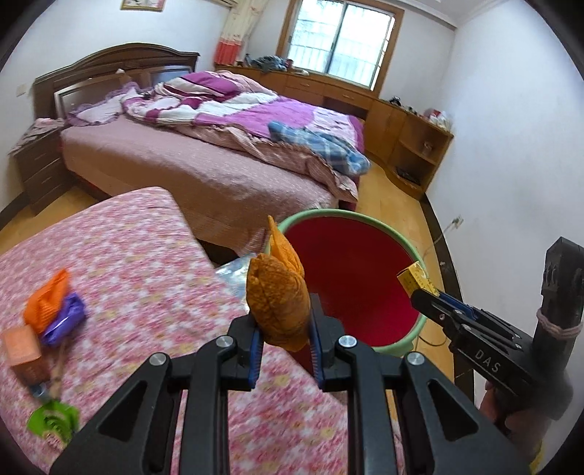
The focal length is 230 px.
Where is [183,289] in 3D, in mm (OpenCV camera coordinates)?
(-117, 53, 225)

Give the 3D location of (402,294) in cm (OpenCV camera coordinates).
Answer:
(18.7, 8.7, 32.9)

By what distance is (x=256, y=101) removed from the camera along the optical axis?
145.6 centimetres

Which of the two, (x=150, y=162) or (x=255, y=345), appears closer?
(x=255, y=345)

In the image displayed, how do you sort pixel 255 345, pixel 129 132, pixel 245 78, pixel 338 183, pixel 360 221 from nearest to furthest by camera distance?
pixel 255 345, pixel 360 221, pixel 338 183, pixel 129 132, pixel 245 78

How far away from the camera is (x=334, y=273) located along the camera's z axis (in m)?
0.44

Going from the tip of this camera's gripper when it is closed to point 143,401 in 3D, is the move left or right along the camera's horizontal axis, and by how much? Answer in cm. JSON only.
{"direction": "left", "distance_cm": 4.2}

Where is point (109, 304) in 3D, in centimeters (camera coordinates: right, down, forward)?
(-20.1, 7.0, 18.3)

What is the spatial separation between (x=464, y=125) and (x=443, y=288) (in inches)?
56.24

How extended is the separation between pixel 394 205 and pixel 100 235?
1.98 metres

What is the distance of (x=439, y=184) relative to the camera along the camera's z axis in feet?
5.51

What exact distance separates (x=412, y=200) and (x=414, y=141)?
2.232 feet

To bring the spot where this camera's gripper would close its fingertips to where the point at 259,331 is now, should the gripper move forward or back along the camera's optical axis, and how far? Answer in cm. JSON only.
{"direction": "back", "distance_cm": 4.3}

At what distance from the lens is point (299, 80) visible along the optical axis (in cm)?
234.8

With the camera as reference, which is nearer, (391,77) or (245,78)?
(245,78)

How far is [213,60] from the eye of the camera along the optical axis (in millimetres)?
2322

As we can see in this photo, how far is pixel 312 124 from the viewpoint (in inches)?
46.13

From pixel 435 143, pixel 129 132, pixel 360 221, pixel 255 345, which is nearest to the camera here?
pixel 255 345

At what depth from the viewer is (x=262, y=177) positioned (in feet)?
2.17

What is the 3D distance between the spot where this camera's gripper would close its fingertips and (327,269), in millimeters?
313

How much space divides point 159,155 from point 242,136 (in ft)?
1.06

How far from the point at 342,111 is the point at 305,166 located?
2.35 m

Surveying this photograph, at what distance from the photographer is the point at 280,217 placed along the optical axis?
66.1cm

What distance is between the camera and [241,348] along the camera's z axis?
7.4 cm

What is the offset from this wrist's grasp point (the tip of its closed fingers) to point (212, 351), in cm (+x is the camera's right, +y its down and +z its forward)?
(-2.7, 0.4, -6.1)

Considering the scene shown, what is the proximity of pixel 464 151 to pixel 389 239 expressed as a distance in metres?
1.73

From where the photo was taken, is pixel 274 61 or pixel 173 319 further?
pixel 274 61
